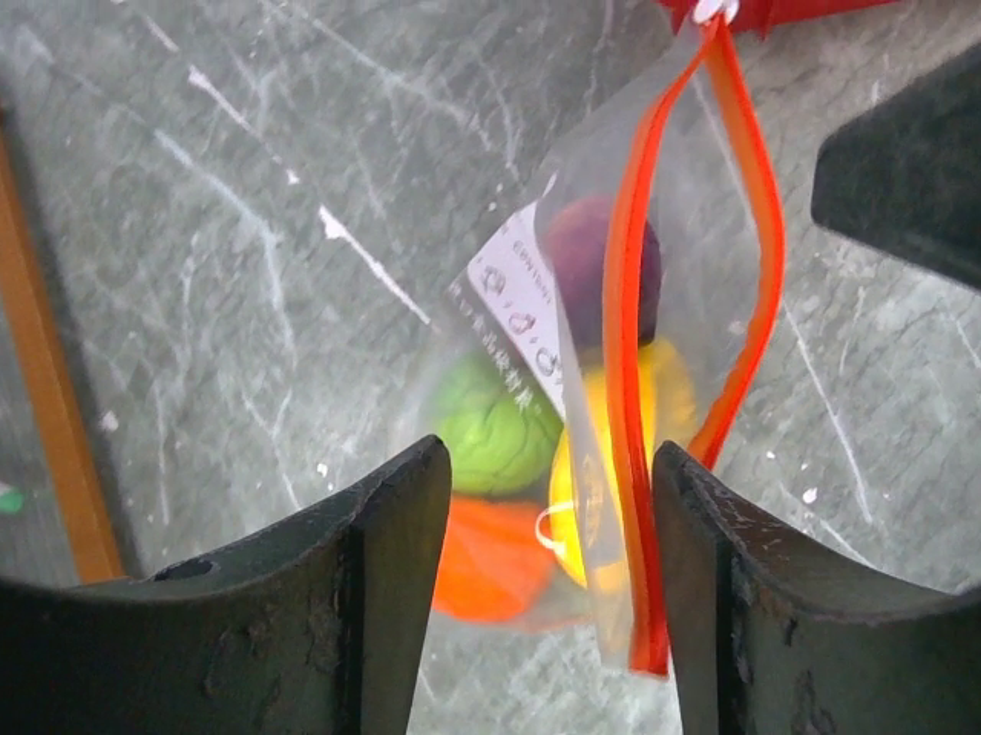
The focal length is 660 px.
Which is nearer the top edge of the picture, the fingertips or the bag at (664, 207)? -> The bag at (664, 207) is nearer the top of the picture than the fingertips.
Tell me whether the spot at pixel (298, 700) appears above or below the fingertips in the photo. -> In the photo, the spot at pixel (298, 700) is below the fingertips.
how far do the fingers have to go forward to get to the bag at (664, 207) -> The fingertips would draw even with the bag at (664, 207) after a forward move of 20.7 centimeters.
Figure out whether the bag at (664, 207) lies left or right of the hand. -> Relative to the gripper, the bag at (664, 207) is on the right.
